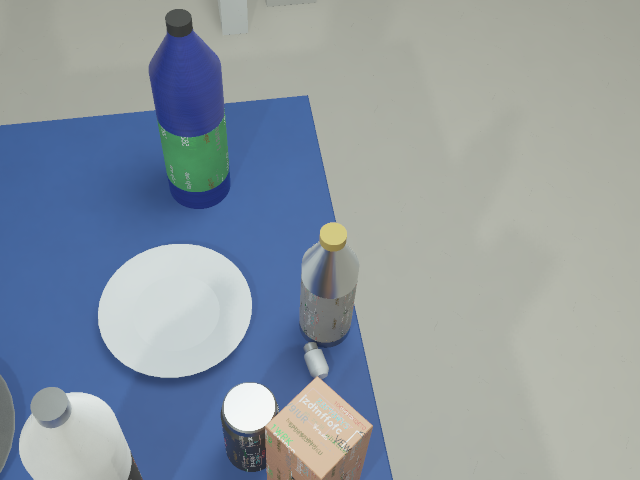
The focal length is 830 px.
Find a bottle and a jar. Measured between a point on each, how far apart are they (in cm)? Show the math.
Bottle: pixel (328, 288), depth ≈ 94.4 cm
Jar: pixel (247, 424), depth ≈ 87.6 cm
Offset in the image plane ≈ 16.3 cm
Depth offset = 94.4 - 87.6 = 6.8 cm
Straight-line distance = sqrt(offset in the image plane^2 + depth offset^2) = sqrt(16.3^2 + 6.8^2) = 17.7 cm
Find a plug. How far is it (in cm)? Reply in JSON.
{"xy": [315, 360], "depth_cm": 103.1}
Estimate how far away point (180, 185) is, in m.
1.143
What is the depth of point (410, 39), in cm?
239.6
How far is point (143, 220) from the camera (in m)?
1.166
